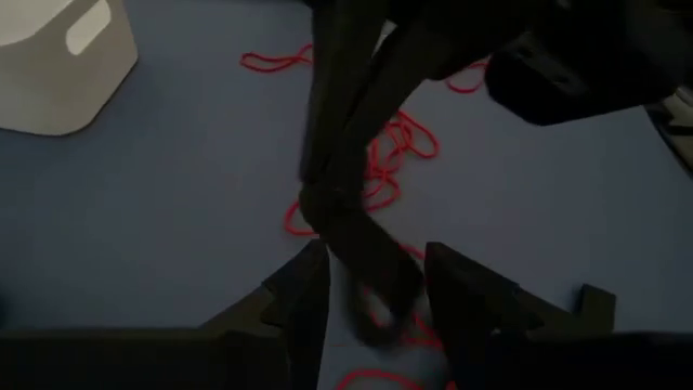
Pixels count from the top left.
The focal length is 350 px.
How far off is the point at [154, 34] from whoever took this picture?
about 357 mm

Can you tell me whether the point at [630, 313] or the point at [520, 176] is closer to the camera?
the point at [630, 313]

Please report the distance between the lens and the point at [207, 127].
about 294 mm

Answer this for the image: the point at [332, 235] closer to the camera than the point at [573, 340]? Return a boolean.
false

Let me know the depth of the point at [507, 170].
about 308 mm

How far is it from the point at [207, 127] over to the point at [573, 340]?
about 299 mm

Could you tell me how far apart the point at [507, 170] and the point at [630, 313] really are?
about 137 mm

